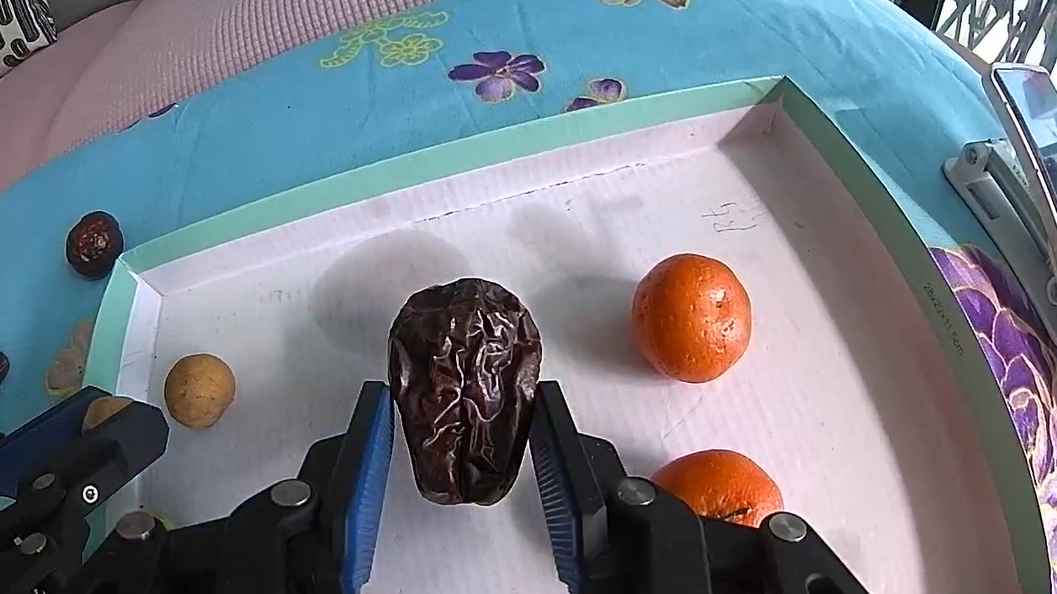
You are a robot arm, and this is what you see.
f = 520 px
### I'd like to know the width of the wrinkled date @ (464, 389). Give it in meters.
0.033

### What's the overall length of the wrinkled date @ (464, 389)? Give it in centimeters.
5.3

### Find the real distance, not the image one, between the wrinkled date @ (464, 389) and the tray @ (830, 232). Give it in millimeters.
149

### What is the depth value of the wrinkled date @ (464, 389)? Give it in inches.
4.4

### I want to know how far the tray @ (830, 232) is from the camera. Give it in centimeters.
15.5

